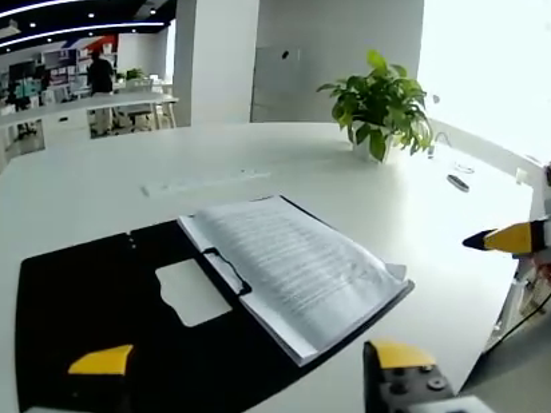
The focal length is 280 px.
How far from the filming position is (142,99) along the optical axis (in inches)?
88.61

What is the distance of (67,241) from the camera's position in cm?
35.5

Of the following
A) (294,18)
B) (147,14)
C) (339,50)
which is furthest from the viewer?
(147,14)

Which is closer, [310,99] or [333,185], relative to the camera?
[333,185]

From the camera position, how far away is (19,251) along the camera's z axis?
305 mm

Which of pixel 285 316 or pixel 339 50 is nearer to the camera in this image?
pixel 285 316

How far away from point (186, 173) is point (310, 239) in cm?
37.0

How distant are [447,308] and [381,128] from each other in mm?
628

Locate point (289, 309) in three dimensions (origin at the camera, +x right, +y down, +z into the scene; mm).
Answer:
(17, 112, 293)

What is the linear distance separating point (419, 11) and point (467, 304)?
9.057 feet

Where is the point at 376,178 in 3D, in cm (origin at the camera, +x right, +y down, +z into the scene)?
(28.9, -8.2, 76.9)

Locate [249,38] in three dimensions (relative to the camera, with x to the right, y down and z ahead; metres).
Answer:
(-0.247, -1.875, 2.722)

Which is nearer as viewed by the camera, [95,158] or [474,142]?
[95,158]

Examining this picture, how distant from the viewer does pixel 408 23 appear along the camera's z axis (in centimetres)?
204.9

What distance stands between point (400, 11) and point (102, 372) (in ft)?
10.127

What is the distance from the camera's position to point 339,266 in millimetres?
369

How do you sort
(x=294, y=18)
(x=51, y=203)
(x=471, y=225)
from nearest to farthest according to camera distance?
(x=51, y=203), (x=471, y=225), (x=294, y=18)

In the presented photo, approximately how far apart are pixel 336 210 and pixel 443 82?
7.467ft

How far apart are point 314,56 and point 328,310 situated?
130.70 inches

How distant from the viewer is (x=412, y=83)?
2.619 ft

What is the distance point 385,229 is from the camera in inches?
19.90

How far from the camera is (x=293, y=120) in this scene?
3455 millimetres

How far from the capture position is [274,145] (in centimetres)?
96.2
